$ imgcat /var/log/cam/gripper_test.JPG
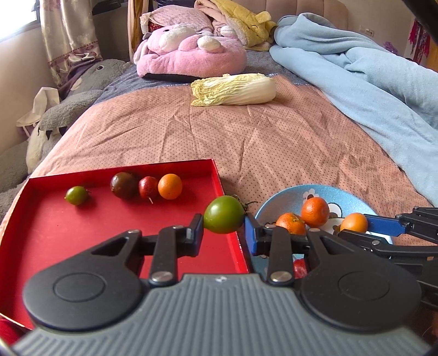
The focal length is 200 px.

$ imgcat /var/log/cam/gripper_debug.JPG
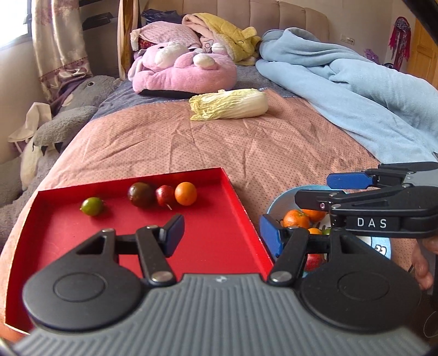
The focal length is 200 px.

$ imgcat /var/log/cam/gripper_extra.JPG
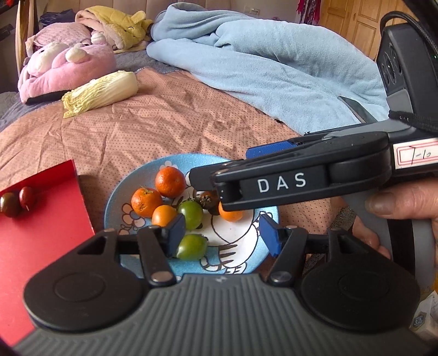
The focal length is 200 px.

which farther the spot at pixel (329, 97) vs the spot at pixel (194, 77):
the spot at pixel (194, 77)
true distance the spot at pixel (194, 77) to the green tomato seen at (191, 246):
56.1 cm
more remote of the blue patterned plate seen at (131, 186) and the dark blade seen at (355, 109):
the dark blade
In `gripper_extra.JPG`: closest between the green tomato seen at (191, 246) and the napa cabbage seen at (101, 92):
the green tomato
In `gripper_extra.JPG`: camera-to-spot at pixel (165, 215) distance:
21.4 cm
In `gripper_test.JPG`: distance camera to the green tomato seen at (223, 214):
14.1 cm
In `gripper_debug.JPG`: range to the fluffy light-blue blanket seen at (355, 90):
51.5 cm
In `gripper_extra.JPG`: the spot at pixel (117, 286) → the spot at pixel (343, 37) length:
253.0 cm
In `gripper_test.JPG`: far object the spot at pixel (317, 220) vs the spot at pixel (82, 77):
the spot at pixel (82, 77)
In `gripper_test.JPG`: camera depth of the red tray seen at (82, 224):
22.5 cm
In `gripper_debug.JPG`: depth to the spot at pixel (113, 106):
62.6 cm
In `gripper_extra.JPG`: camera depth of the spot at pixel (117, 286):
5.1 cm
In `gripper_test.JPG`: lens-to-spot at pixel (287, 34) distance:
75.7 cm
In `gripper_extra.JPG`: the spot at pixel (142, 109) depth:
41.5 cm
